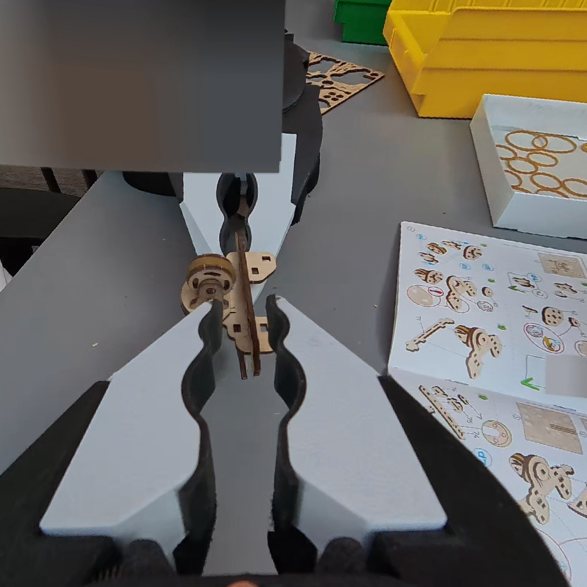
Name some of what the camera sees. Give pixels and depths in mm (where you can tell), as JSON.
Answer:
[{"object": "yellow bin", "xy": [540, 36], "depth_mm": 435}, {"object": "punched wooden sheet", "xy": [338, 76], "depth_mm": 563}, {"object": "assembly", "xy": [227, 293]}, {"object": "open instruction booklet", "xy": [515, 323], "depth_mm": 270}]

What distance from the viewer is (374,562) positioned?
6.1 cm

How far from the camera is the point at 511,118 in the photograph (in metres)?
0.473

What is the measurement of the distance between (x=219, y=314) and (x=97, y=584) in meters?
0.085

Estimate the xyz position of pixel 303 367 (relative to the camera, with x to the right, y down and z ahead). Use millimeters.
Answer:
(2, 20, 97)

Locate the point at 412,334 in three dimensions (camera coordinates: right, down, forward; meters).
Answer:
(0.073, 0.029, 0.255)

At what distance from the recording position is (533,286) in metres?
0.303

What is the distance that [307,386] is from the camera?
9.1 cm

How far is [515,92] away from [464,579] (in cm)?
53.2

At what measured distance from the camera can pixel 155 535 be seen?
2.39 inches

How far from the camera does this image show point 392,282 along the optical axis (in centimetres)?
30.1

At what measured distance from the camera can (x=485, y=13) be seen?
1.367ft

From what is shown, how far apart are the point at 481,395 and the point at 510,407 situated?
1.5 centimetres

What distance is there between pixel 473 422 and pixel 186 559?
0.165 meters

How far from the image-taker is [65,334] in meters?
0.239
